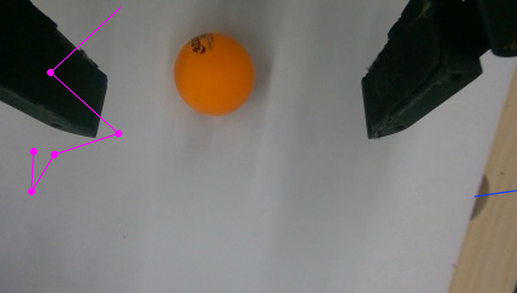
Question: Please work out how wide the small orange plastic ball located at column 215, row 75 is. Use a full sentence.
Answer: The estimated width of the small orange plastic ball located at column 215, row 75 is 3.8 cm.

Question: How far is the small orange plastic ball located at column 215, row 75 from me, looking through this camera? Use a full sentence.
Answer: The range from the camera to the small orange plastic ball located at column 215, row 75 is 11.9 cm.

